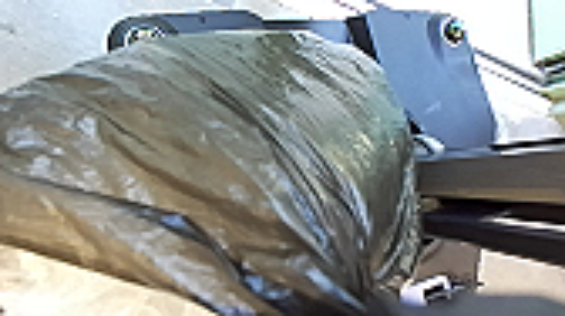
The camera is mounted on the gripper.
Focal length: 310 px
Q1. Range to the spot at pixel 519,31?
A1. 107.5 centimetres

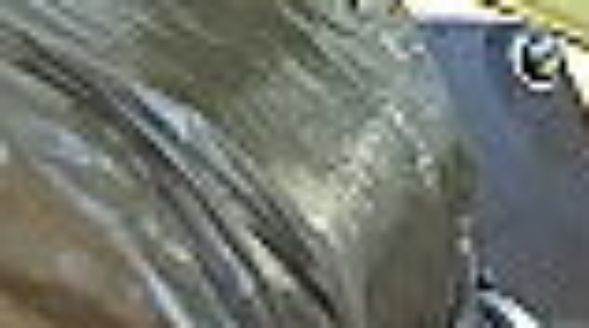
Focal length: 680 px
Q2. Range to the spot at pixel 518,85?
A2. 66.7 centimetres

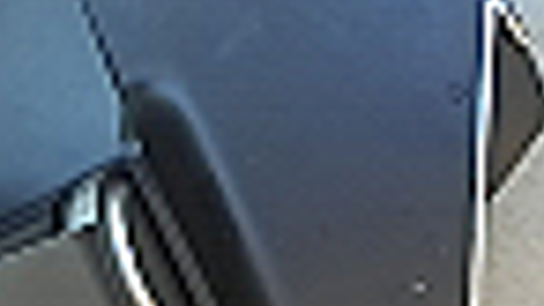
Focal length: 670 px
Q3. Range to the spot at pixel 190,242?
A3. 42.0 centimetres

